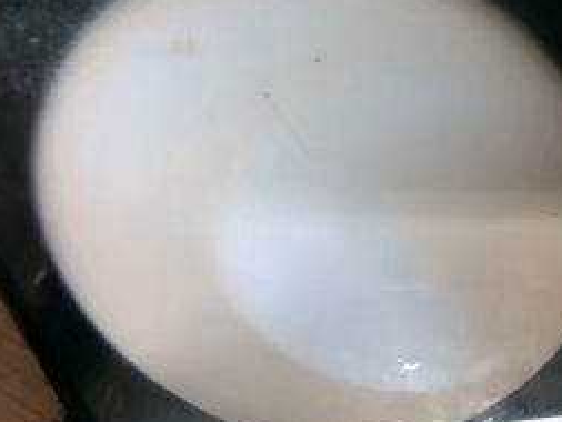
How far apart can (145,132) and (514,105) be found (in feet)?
0.12

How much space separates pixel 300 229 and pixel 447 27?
0.081ft

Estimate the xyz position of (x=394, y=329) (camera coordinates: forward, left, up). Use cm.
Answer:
(7.7, -1.2, -1.3)

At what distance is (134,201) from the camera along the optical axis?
7.7 cm

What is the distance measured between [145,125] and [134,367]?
3.0 cm

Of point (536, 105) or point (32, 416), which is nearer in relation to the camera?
point (536, 105)

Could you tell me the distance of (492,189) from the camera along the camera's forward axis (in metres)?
0.07

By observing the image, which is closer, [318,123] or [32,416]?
[318,123]

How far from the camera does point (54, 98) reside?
7.6 cm

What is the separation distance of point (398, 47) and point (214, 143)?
20mm

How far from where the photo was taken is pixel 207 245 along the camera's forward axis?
7.7 centimetres

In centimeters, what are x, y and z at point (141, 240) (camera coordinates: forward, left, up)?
(7.9, 1.4, -0.3)

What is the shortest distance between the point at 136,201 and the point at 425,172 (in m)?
0.03

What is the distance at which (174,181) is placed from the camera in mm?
75

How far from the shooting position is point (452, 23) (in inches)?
2.49

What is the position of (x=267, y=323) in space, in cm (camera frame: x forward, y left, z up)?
(8.0, 0.1, -1.2)

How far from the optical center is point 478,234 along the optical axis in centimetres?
7.1

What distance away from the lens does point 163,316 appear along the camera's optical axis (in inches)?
3.26

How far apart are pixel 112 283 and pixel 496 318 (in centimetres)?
4.1

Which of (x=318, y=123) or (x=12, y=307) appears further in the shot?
(x=12, y=307)

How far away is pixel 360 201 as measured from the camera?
0.233ft
